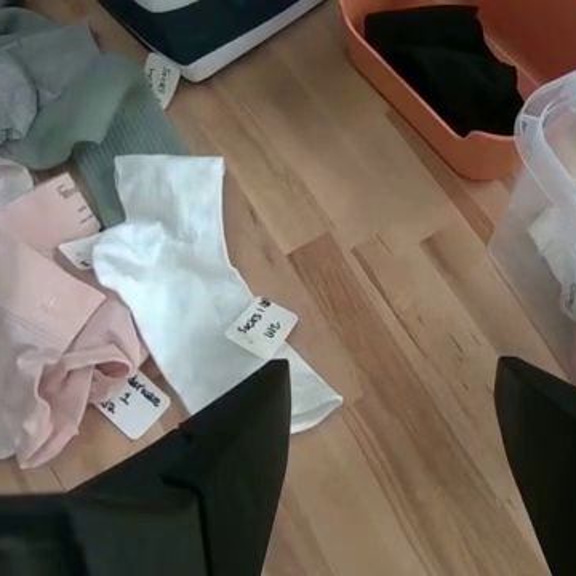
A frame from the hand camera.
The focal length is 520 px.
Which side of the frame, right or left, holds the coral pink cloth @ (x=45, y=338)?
Left
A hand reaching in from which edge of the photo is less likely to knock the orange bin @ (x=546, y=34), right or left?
Left
